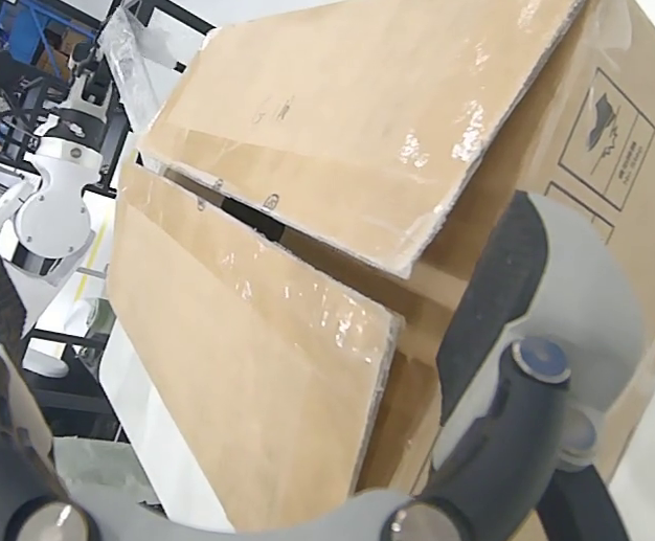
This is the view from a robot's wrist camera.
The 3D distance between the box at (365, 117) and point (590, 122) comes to 7.5 centimeters.
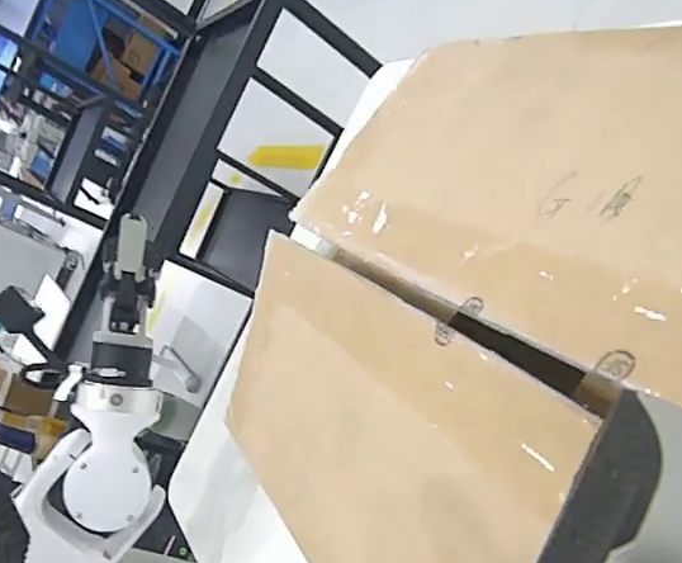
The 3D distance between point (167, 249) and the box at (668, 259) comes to 74.4 centimeters.
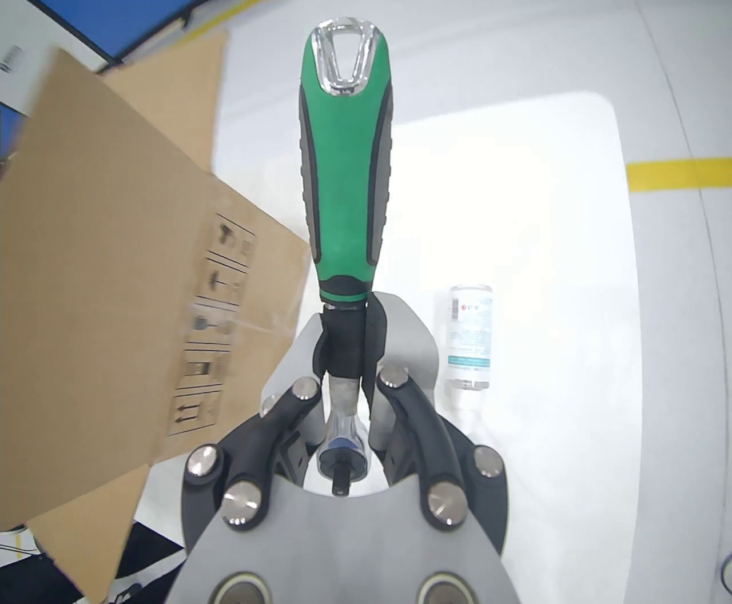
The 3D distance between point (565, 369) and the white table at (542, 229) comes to 13.5 centimeters.
